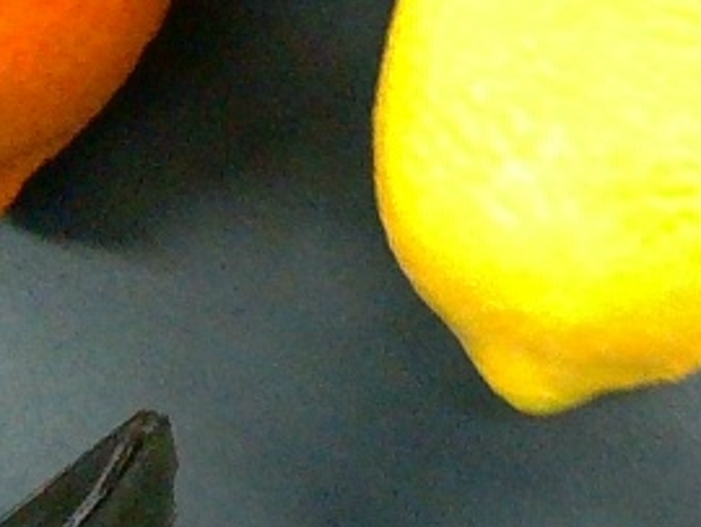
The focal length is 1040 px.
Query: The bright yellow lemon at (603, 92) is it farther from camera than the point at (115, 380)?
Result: nope
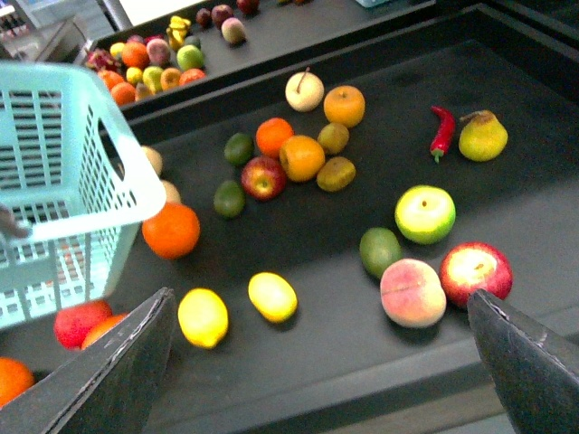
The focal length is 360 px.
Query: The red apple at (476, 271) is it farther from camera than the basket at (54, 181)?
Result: nope
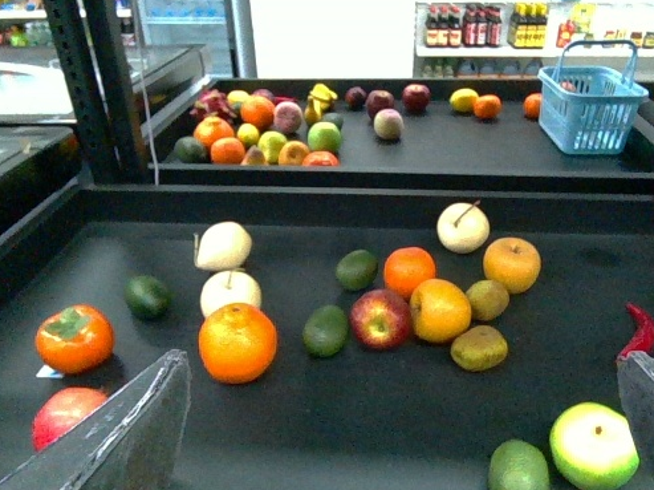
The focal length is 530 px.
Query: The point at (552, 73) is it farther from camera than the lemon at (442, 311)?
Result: yep
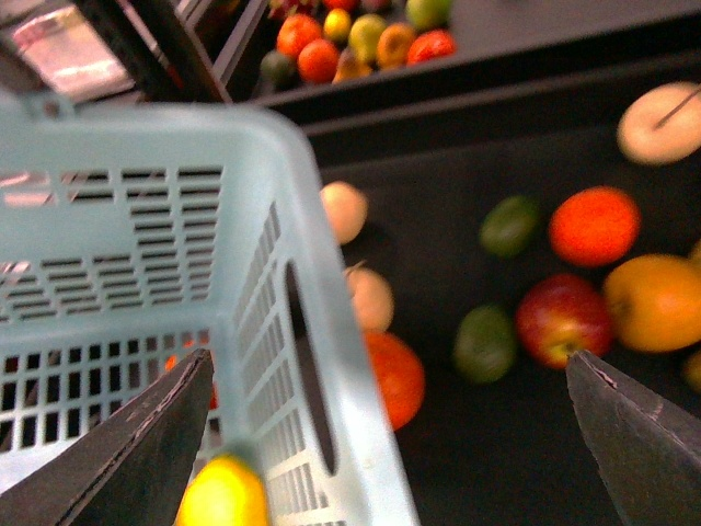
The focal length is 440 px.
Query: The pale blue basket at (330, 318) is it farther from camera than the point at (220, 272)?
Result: nope
